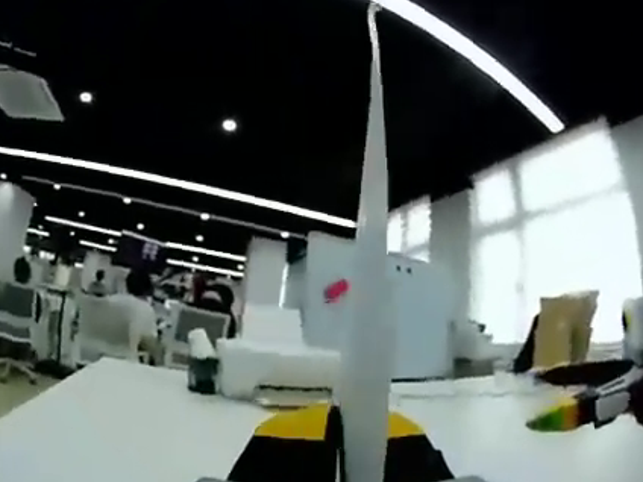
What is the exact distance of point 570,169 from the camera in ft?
6.722

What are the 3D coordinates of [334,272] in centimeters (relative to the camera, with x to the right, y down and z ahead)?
(5.4, 12.9, 133.2)

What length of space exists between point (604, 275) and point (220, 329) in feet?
9.401

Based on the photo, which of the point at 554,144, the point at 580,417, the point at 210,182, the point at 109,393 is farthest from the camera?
the point at 210,182

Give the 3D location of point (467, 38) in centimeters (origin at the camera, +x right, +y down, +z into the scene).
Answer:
(75.9, -108.6, 131.7)

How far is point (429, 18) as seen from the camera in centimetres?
124.2

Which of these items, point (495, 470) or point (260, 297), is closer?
point (495, 470)

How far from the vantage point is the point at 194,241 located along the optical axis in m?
5.308

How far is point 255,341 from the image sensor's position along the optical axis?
1.019 metres

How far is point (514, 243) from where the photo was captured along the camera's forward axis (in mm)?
2502

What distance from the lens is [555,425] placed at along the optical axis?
0.585 feet

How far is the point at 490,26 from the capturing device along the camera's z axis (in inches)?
62.59

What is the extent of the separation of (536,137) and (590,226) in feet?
3.596

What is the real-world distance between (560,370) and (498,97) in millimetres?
2721

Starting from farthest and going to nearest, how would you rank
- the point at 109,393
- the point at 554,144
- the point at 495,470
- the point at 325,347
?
the point at 554,144
the point at 325,347
the point at 109,393
the point at 495,470

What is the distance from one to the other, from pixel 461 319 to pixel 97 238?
588.5 centimetres

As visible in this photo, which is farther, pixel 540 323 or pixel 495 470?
pixel 540 323

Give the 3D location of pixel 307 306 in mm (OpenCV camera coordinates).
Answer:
(-57, 258, 1240)

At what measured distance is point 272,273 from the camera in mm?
5050

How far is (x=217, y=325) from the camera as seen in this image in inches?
86.27

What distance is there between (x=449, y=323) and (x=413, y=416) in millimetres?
939

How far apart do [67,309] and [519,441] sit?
12.109 ft
